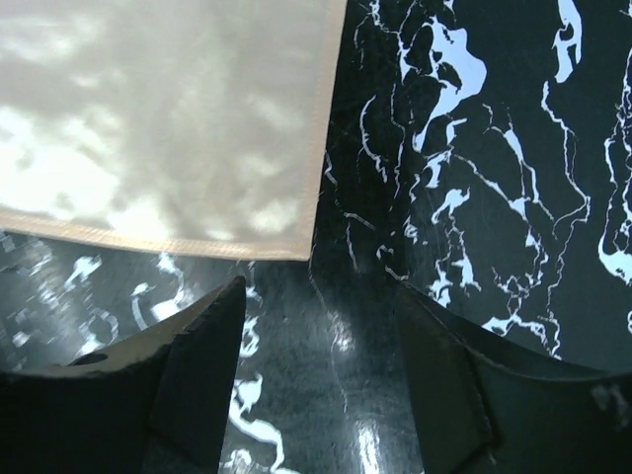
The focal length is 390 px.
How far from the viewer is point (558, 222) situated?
199mm

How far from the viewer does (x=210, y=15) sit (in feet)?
0.549

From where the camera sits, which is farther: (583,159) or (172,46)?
(583,159)

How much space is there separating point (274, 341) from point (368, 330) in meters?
0.052

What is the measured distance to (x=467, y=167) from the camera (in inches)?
7.48

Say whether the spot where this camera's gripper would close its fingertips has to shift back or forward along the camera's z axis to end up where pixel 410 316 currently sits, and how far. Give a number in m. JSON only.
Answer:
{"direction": "back", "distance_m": 0.027}

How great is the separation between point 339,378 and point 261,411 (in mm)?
49

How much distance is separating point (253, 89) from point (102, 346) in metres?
0.156

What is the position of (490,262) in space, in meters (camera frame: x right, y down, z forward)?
(0.090, 0.011, 0.203)

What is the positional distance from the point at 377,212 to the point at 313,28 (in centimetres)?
9.0

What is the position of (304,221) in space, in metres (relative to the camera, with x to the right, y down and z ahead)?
(-0.008, -0.010, 0.193)

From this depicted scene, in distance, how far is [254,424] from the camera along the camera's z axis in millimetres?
222

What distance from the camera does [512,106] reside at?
184mm

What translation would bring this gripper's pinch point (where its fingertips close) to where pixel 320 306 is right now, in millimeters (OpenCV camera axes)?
(2, 15, 56)

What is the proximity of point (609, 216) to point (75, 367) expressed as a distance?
23.7cm

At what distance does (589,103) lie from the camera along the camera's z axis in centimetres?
18.5

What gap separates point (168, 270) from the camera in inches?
7.75

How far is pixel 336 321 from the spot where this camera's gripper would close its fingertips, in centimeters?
6.4

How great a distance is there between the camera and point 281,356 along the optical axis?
21.2cm

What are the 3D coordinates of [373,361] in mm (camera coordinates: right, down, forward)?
(30, 67, 215)

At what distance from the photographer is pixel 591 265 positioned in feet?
0.674

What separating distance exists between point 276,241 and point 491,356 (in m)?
0.132

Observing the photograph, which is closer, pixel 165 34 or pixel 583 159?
pixel 165 34

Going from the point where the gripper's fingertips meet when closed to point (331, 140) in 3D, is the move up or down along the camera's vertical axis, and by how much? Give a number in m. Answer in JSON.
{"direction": "up", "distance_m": 0.067}

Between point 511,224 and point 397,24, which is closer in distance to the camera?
point 397,24
